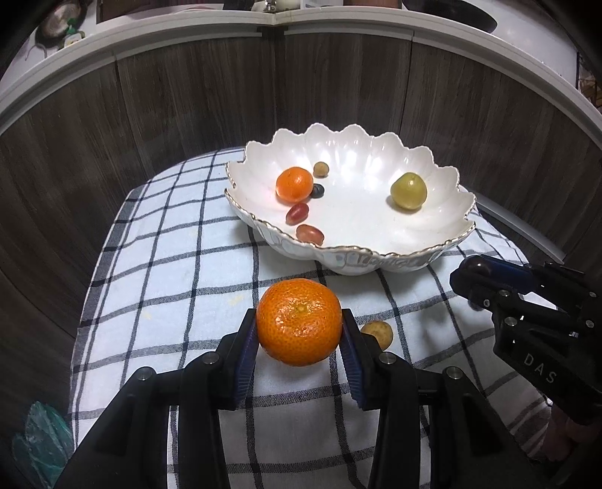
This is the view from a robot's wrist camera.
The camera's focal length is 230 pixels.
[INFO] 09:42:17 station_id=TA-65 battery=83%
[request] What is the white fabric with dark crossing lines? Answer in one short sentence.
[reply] It is a checked tablecloth.
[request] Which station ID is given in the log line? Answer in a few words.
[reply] Station TA-65
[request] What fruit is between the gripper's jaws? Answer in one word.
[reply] Mandarin
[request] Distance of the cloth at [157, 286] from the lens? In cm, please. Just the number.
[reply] 21
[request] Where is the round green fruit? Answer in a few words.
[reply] In the white bowl
